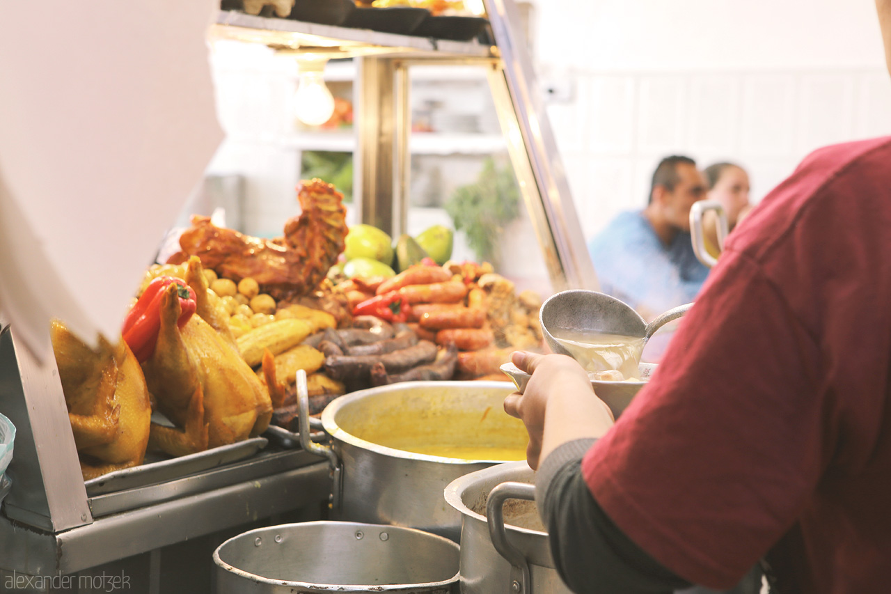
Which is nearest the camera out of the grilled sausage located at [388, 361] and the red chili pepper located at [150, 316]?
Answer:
The red chili pepper.
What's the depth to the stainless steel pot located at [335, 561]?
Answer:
It's about 1.46 metres away.
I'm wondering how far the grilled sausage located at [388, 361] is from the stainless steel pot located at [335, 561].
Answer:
Just about 0.44 metres.
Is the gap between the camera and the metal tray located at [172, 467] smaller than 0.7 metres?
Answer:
Nope.
